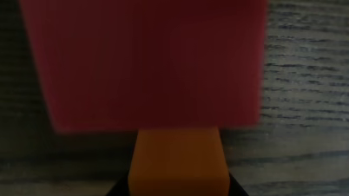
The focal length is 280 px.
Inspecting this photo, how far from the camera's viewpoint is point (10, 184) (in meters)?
0.108

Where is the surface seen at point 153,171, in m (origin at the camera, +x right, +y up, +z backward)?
(-0.006, -0.020, -0.077)

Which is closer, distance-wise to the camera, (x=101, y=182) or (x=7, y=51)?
(x=7, y=51)

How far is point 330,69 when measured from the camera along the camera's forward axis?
85 millimetres

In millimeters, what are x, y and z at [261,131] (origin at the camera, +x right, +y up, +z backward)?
(29, -11, -96)

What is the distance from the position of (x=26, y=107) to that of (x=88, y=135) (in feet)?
0.073

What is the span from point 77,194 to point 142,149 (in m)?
0.044

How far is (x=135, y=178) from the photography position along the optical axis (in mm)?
76

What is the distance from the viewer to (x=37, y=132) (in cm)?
9.7

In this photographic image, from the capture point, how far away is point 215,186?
7.6 centimetres

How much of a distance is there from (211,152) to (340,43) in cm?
5.0

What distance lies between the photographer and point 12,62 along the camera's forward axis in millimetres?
86

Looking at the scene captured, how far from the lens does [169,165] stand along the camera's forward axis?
7.9 cm

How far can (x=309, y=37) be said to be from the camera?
8.1 cm

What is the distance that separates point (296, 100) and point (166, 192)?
0.164ft

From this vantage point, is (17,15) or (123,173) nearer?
(17,15)

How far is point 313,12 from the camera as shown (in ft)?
0.256

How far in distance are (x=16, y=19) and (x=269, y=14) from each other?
0.073m

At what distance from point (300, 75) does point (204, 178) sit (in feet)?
0.142

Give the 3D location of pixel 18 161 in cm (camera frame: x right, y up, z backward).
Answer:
(-5.7, -2.3, -10.3)
